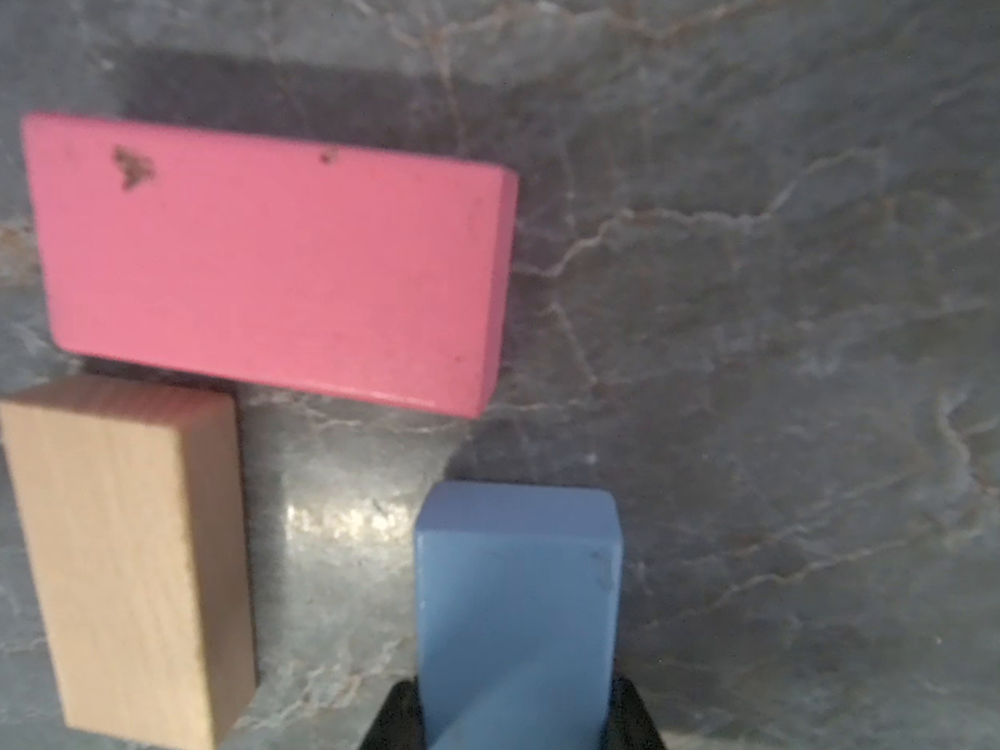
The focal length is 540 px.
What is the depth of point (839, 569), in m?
0.084
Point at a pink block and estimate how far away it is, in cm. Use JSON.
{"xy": [310, 267], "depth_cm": 6.6}
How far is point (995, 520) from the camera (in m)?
0.079
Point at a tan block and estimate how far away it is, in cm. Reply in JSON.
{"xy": [123, 453], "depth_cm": 7.9}
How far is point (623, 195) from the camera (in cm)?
7.2
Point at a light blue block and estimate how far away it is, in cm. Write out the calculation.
Location: (517, 550)
Edges: (419, 672), (610, 683)
Size in pixels = sqrt((610 - 419)^2 + (683 - 672)^2) = 191 px
True size: about 2.8 cm
Distance = focal length * true size / size in pixels = 540 * 2.8 / 191 = 7.9 cm
